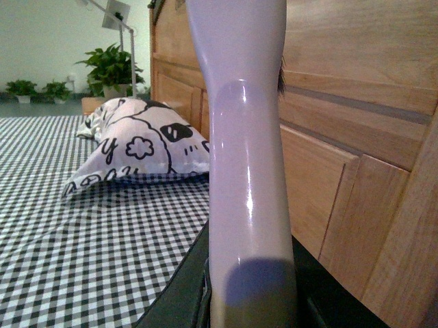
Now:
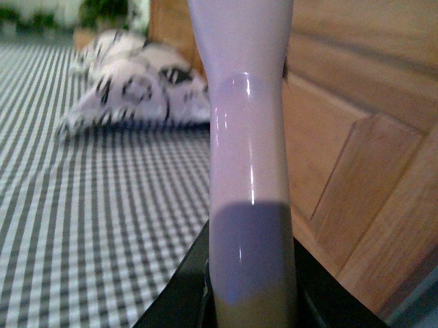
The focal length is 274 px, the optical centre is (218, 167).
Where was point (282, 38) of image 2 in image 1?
moved
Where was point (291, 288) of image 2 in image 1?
on the gripper
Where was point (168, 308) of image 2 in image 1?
on the gripper
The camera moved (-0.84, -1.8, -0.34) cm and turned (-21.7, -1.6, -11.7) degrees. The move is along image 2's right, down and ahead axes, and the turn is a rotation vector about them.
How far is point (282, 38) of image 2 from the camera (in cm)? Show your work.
In image 1: it moved, so can't triangulate
Estimated depth ≈ 9.9 cm
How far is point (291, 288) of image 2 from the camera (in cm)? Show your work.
In image 1: it moves with the camera, so can't triangulate
Estimated depth ≈ 7.1 cm
